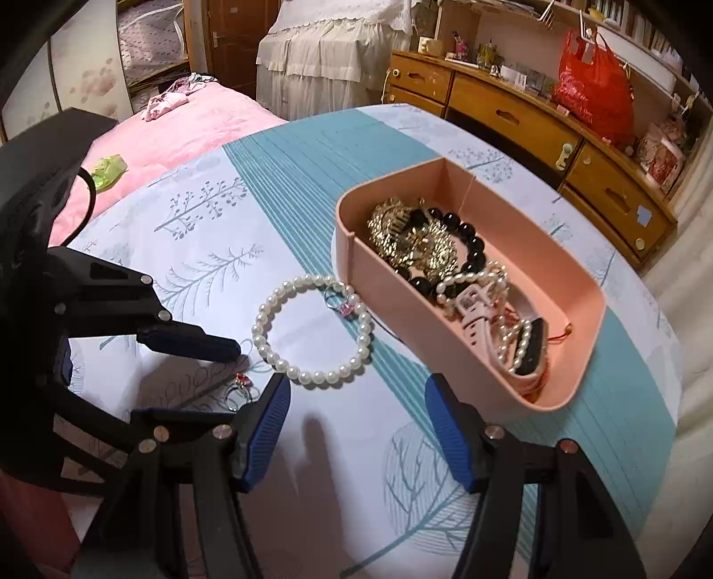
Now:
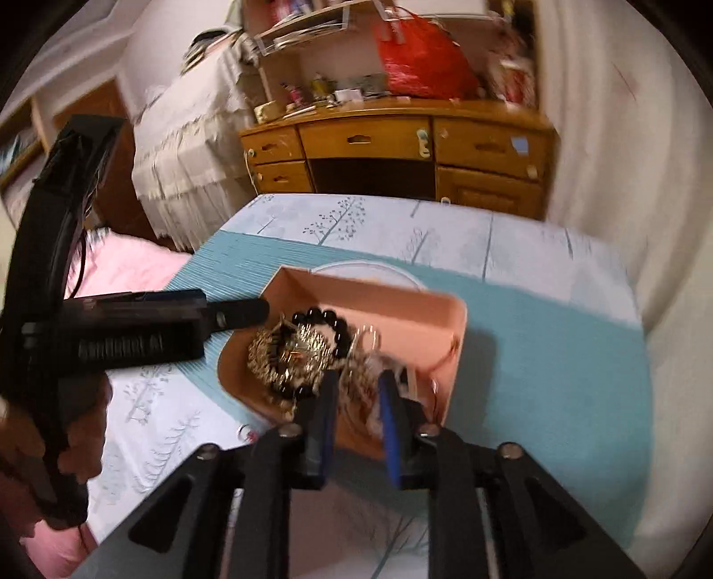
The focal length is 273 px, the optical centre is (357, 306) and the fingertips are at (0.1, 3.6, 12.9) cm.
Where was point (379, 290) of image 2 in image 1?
[533, 231]
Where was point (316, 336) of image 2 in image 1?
[447, 240]
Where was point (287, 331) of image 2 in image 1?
[418, 219]
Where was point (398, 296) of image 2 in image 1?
[548, 248]
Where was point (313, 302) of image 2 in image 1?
[452, 210]
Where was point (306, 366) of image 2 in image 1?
[429, 262]
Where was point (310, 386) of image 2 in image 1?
[431, 283]
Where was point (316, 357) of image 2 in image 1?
[441, 260]
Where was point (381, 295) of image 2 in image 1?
[531, 241]
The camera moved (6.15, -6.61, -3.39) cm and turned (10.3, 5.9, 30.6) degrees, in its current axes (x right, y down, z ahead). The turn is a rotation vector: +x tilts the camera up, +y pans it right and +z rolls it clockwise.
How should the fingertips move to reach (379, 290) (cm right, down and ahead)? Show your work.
In image 1: (533, 231)
Lens distortion: too large to triangulate
Depth by eye ≈ 22.8 cm
Right of the camera = (x − centre x) × depth / focal length = (379 − 357) × 22.8 / 273 = 1.8 cm
Down from the camera = (y − centre y) × depth / focal length = (290 − 306) × 22.8 / 273 = -1.3 cm
From the fingertips = (right, down, depth) − fingertips = (1.8, -1.3, 22.8) − (0.1, 3.6, 12.9) = (1.7, -4.9, 9.9) cm
Between the fingers? no
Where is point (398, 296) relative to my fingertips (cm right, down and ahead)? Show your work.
In image 1: (548, 248)
Lens distortion: too large to triangulate
Depth by eye ≈ 22.5 cm
Right of the camera = (x − centre x) × depth / focal length = (398 − 357) × 22.5 / 273 = 3.4 cm
Down from the camera = (y − centre y) × depth / focal length = (296 − 306) × 22.5 / 273 = -0.8 cm
From the fingertips = (right, down, depth) − fingertips = (3.4, -0.8, 22.5) − (0.1, 3.6, 12.9) = (3.3, -4.4, 9.6) cm
Between the fingers? no
